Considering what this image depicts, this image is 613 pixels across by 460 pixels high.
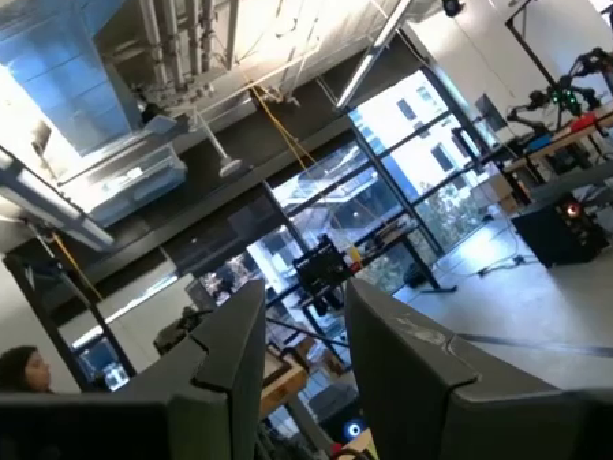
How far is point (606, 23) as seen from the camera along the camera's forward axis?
3640mm

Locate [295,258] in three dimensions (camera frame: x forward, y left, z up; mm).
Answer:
(4782, 123, -306)

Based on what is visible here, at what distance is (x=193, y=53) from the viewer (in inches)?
137.35

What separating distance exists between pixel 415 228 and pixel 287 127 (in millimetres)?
1792

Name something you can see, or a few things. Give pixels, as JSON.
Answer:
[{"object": "person", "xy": [18, 371]}]

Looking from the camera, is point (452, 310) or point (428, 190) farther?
point (428, 190)

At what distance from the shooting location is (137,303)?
4.68 meters

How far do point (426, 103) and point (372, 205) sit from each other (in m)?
1.31

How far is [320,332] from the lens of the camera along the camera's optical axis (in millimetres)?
4609

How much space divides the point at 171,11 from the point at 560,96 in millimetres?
2966

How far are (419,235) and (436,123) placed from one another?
4.086ft

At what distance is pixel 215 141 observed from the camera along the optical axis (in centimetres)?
471.5

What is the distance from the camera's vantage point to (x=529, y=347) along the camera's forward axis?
111.26 inches

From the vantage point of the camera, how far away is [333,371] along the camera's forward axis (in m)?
4.13

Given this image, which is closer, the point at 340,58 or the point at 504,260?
the point at 504,260

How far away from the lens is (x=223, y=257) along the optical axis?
15.725ft

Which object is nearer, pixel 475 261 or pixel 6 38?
pixel 6 38

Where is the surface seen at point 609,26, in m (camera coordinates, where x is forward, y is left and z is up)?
(3.497, -2.283, 1.535)
